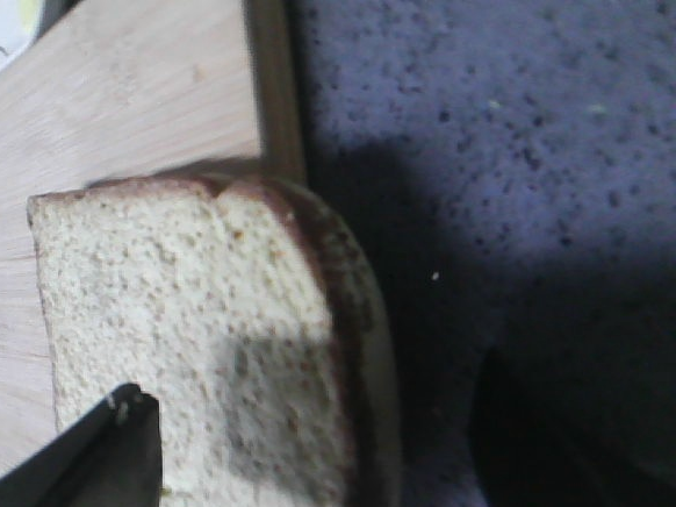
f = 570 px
Is the bread near (220, 293) right of the gripper or left of it?

left

Tell me whether the wooden cutting board near (148, 86) is left or right of the end effector.

left

How far back from the lens is the wooden cutting board near (148, 86) (cm)? Number only.

18.1

Ignoring left-right and up-down, how far ahead of the fingers along the gripper's axis is the bread near (220, 293) (cm)? Number only.

2.6

